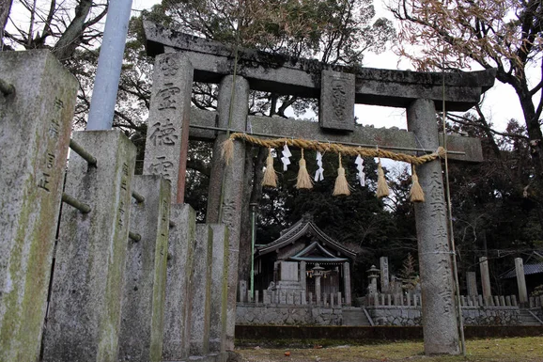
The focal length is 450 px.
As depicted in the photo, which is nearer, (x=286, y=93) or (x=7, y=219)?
(x=7, y=219)

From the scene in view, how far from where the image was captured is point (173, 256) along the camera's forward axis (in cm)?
333

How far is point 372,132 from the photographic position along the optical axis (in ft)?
23.9

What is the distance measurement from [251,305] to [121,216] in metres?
11.6

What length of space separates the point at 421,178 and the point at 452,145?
0.81 m

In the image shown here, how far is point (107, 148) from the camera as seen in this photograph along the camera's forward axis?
223 cm

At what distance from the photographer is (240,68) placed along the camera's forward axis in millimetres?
6734

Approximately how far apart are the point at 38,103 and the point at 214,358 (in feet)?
10.2

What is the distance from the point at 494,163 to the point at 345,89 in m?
7.06

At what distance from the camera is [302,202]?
2584cm

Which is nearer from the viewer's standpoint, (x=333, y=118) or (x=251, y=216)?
(x=333, y=118)

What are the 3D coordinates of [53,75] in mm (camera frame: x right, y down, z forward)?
(-830, -400, 1727)

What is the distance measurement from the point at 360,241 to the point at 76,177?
2326 cm

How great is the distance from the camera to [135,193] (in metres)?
2.71

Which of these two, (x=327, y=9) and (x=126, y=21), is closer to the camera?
(x=126, y=21)

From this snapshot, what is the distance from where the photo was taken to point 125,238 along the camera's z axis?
2316mm

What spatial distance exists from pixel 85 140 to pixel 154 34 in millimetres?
4388

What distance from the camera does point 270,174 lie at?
6543mm

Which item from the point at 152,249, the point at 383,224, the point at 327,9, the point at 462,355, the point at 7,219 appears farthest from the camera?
the point at 383,224

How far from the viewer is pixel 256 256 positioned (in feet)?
68.6

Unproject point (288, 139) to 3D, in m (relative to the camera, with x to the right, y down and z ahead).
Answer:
(0.26, -0.61, 6.68)

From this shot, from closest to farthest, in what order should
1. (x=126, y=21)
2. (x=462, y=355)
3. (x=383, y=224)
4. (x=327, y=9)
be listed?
(x=126, y=21) < (x=462, y=355) < (x=327, y=9) < (x=383, y=224)

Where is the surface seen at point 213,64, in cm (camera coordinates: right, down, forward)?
(-84, -169, 660)
